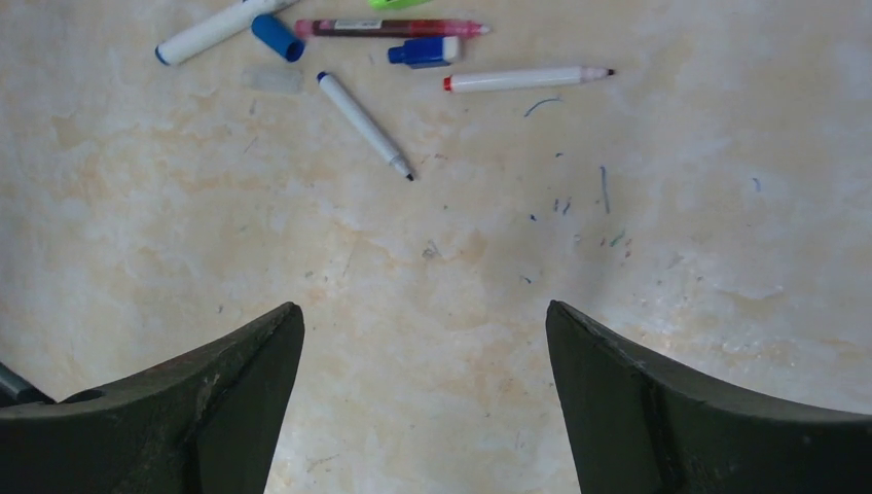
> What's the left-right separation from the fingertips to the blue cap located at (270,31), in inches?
Left: 3.7 inches.
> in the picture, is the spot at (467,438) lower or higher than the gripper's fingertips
Lower.
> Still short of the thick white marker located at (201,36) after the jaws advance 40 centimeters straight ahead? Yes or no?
No.
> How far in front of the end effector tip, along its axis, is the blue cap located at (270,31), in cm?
19.2 centimeters.
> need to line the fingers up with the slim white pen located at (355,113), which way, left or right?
Left.
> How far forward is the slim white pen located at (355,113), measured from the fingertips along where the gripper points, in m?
0.150 meters.
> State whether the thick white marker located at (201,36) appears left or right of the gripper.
Left.
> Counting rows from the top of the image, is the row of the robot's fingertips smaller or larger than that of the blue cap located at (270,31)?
Larger.
